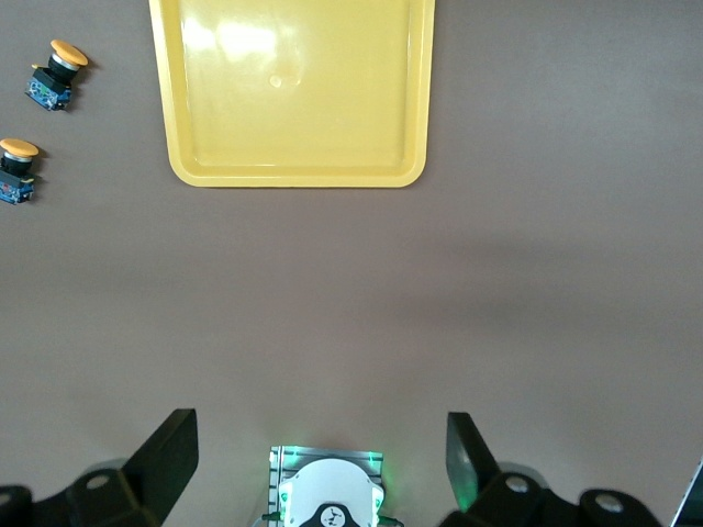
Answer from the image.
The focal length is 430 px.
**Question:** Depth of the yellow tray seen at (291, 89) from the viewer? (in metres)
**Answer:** Approx. 0.549m

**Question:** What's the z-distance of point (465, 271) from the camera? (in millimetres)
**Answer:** Approx. 633mm

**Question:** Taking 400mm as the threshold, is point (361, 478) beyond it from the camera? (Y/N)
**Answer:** Y

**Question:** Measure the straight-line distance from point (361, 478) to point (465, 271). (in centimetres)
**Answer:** Approx. 40.1cm

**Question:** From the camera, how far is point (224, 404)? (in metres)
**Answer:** Approx. 0.702m

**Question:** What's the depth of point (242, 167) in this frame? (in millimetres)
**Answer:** Approx. 577mm

